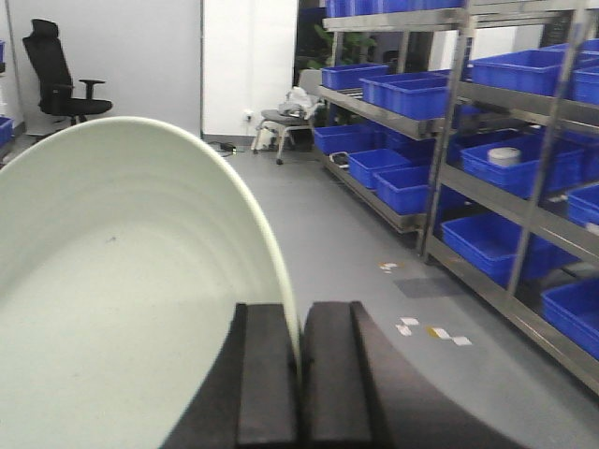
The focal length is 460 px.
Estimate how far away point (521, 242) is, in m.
1.907
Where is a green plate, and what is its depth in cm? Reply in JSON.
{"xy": [122, 280], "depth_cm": 18.2}
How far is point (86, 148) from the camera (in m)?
0.181
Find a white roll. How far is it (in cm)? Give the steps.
Location: (505, 157)
Endpoints: (488, 156), (520, 156)
Span in pixels = 520 - 488 = 32 px
Real span: about 14.1 cm
Depth = focal length * real span / span in pixels = 460 * 14.1 / 32 = 202.7 cm
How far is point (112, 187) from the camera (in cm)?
18.3
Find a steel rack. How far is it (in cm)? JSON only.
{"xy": [441, 140], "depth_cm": 239.3}
